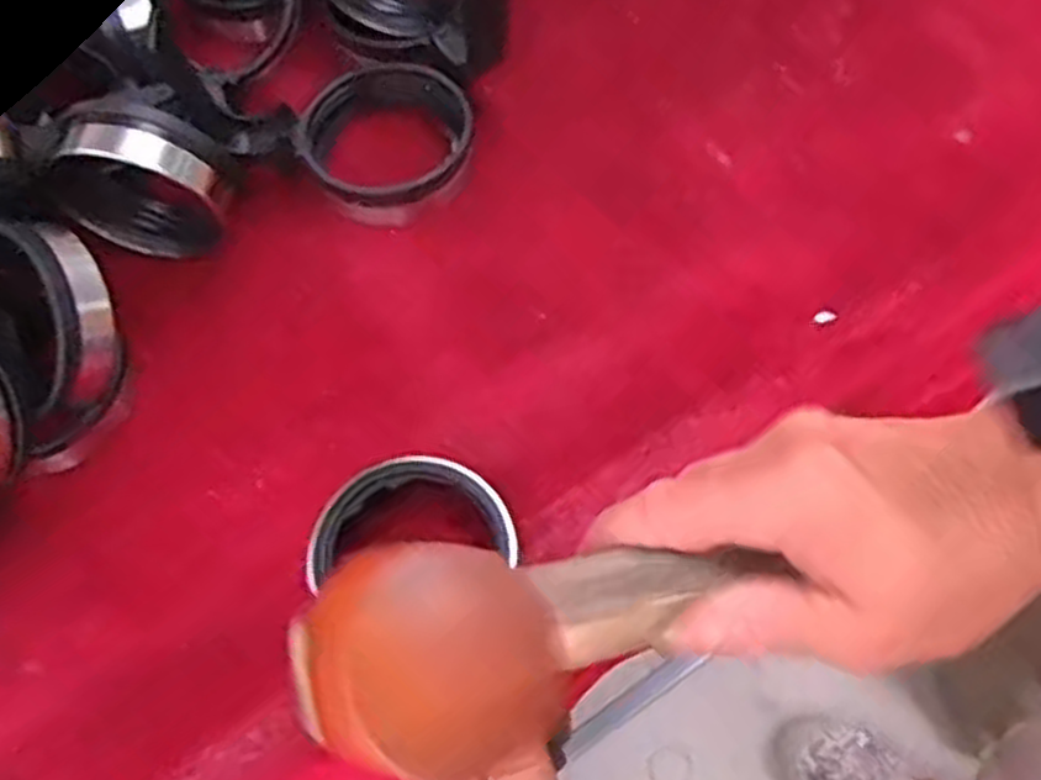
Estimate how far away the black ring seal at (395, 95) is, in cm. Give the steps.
Edges: (293, 143), (472, 143)
True span: about 7.6 cm
Span in pixels = 472 - 293 = 179 px
Focal length: about 990 px
Distance = focal length * true span / span in pixels = 990 * 7.6 / 179 = 42.0 cm
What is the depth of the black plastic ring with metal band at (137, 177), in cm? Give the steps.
Edges: (55, 143), (225, 212)
True span: about 7.2 cm
Span in pixels = sqrt((225 - 55)^2 + (212 - 143)^2) = 183 px
Distance = focal length * true span / span in pixels = 990 * 7.2 / 183 = 39.0 cm
